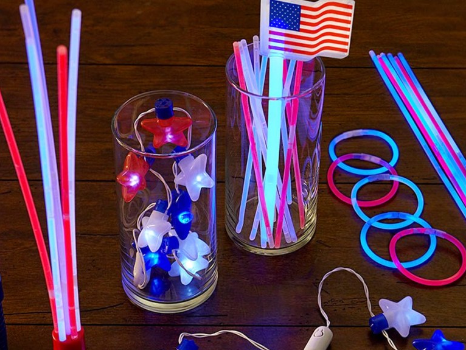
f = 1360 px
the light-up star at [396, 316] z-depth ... 116.3 centimeters
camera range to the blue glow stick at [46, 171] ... 93.9 centimeters
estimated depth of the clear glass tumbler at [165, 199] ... 116.1 centimeters
